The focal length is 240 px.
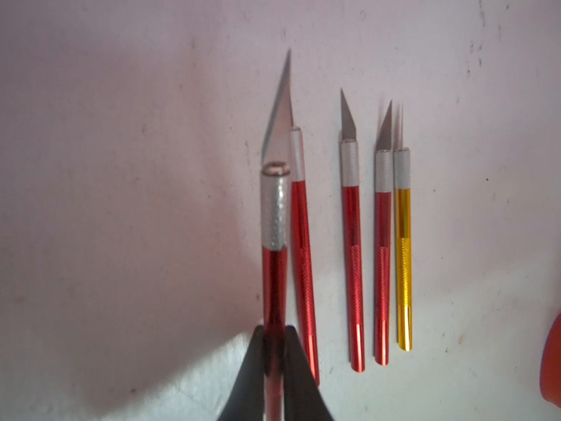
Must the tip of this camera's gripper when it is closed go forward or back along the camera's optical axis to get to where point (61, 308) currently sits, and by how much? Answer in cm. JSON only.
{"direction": "back", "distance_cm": 2.4}

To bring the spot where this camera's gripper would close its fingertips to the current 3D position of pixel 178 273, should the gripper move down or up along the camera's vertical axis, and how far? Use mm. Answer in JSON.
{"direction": "up", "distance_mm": 27}

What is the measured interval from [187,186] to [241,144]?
0.03 m

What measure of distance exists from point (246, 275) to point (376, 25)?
0.13 metres

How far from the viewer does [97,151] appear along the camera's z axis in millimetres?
72

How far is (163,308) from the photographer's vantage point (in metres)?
0.09

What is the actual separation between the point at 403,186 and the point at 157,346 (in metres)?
0.14

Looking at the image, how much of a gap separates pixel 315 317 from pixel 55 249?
0.10m

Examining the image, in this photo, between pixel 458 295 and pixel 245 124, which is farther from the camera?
pixel 458 295

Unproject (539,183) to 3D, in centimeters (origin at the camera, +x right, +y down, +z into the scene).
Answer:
(25.1, -2.5, 23.7)

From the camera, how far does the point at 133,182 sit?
77 millimetres

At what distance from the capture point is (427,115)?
0.15 metres

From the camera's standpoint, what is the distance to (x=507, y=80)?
192 millimetres

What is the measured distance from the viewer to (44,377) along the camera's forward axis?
2.80 inches

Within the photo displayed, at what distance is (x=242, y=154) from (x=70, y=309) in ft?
0.25

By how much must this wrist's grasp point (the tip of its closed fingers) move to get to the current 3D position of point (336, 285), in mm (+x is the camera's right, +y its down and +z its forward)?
(32, -13, 29)

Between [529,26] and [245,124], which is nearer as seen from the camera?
[245,124]

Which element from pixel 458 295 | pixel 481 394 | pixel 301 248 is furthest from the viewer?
pixel 481 394

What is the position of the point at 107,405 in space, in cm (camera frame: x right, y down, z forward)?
(-6.0, 6.3, 8.0)

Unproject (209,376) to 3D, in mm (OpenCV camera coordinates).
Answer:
(-29, 64, 96)

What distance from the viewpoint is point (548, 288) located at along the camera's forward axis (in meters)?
0.27

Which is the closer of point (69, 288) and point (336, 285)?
point (69, 288)

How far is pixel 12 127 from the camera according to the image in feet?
0.20

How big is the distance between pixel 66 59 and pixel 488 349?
1.074 feet

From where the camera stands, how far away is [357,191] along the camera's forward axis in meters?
0.12

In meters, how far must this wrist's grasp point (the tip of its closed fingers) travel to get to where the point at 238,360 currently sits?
0.02

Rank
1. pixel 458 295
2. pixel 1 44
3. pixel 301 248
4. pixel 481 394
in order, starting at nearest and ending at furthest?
pixel 1 44 → pixel 301 248 → pixel 458 295 → pixel 481 394
